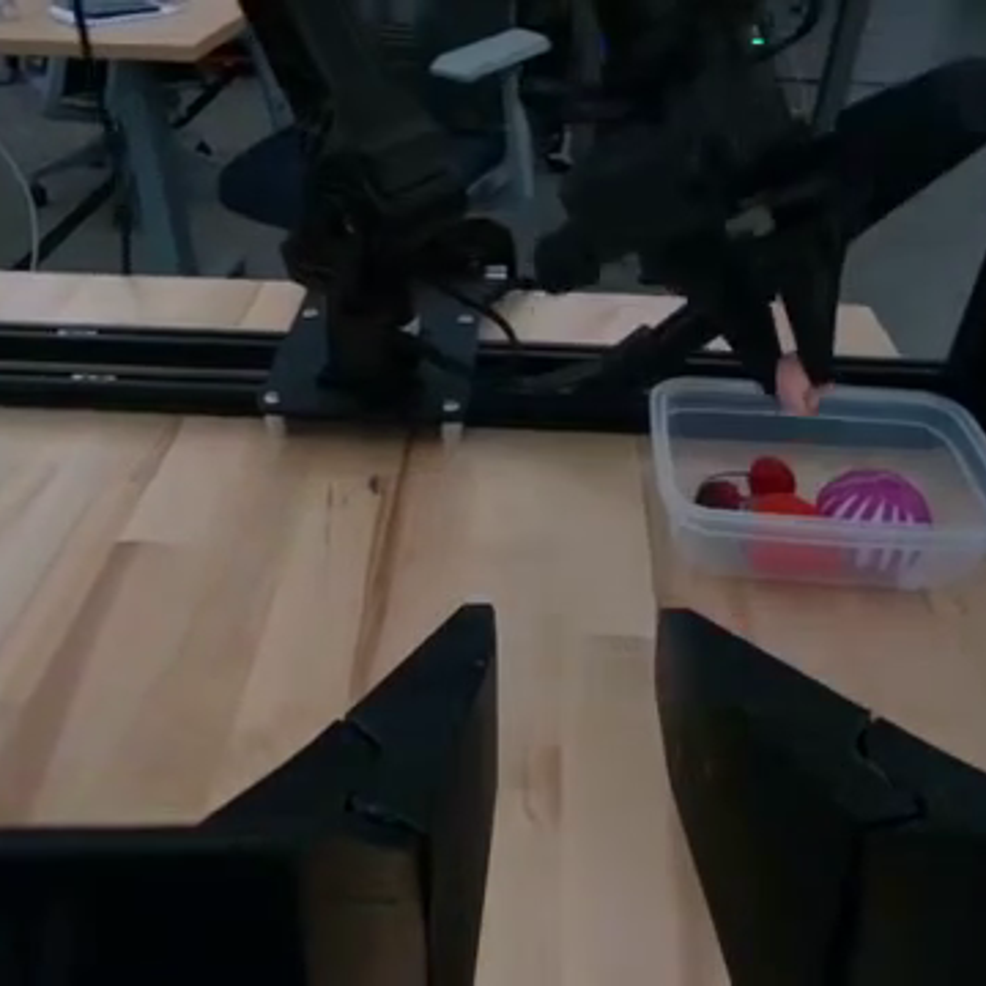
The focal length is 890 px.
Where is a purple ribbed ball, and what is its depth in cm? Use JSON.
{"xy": [875, 505], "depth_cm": 43.4}
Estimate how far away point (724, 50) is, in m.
0.326
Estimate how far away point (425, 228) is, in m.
0.480
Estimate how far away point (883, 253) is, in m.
2.587
